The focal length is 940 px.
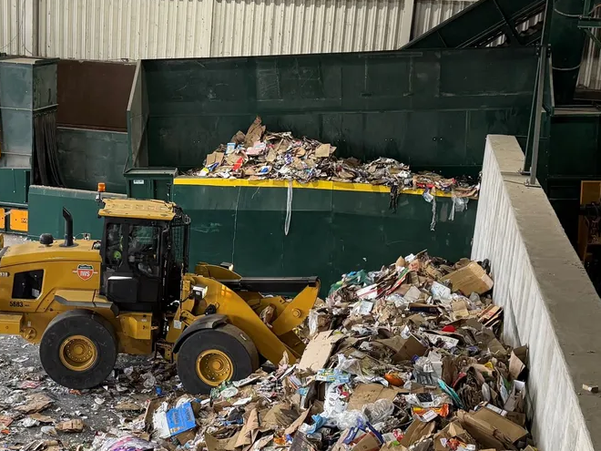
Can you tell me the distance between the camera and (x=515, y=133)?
12241 mm

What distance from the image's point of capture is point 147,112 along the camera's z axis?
499 inches

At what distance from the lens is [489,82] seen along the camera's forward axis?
40.0 feet

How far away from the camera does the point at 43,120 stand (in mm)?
14715

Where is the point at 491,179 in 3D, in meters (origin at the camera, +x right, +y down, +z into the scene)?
(1.80, -0.44, 9.47)

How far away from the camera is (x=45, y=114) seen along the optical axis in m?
14.8

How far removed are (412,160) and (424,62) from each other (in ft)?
4.08

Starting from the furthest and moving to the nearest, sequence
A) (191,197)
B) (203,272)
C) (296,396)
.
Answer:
(191,197) > (203,272) > (296,396)

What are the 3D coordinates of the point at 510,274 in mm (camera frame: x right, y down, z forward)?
(1394, 338, 6651)

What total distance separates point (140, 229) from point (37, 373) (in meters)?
1.86

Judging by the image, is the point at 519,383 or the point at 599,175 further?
the point at 599,175

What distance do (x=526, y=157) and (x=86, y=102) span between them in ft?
33.8

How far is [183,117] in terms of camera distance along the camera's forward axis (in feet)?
42.2

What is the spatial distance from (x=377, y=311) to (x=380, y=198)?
4.28 meters

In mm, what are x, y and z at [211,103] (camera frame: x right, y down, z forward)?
(-1221, -1663, 12830)

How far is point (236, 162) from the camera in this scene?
1211 centimetres

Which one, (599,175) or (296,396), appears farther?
(599,175)

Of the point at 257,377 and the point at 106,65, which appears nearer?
the point at 257,377

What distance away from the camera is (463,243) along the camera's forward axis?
1149 cm

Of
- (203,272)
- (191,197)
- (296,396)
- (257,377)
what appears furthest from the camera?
(191,197)

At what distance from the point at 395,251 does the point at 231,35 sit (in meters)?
8.06

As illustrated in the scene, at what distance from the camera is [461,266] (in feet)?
27.4

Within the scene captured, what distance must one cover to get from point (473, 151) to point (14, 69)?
6944mm
